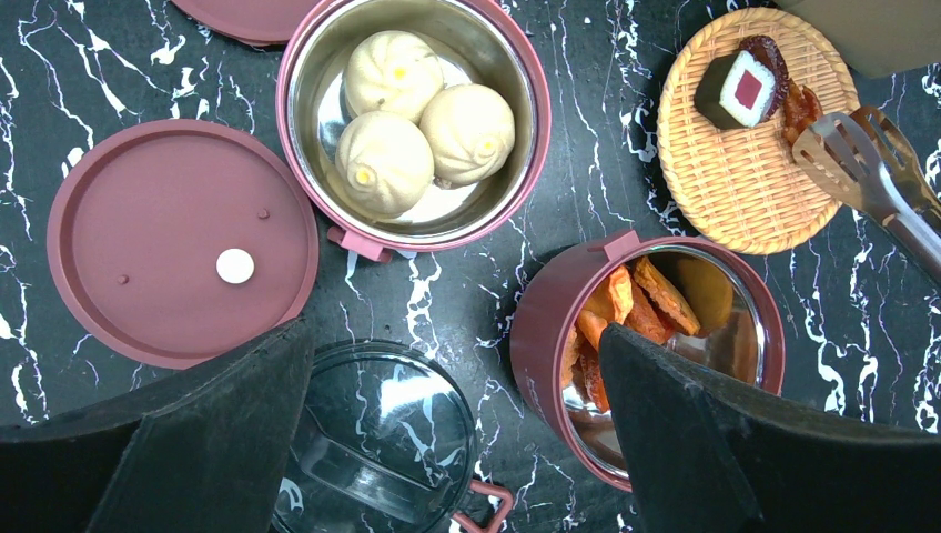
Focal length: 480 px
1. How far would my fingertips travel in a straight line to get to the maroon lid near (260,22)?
9.6 in
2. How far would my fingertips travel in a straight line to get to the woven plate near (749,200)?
12.5 in
